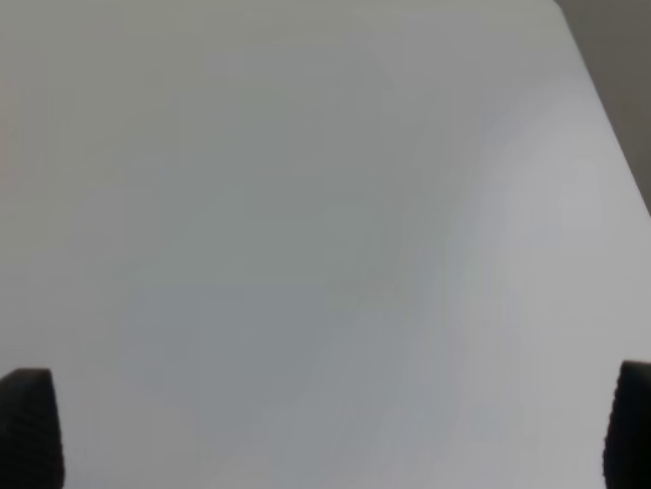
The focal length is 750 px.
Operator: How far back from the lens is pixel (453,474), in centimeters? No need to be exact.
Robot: Roughly 41cm.
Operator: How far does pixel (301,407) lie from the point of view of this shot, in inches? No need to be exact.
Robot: Roughly 17in.
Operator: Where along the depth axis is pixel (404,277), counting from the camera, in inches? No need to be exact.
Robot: Roughly 19in.
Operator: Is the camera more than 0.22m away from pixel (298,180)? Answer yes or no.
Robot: Yes.
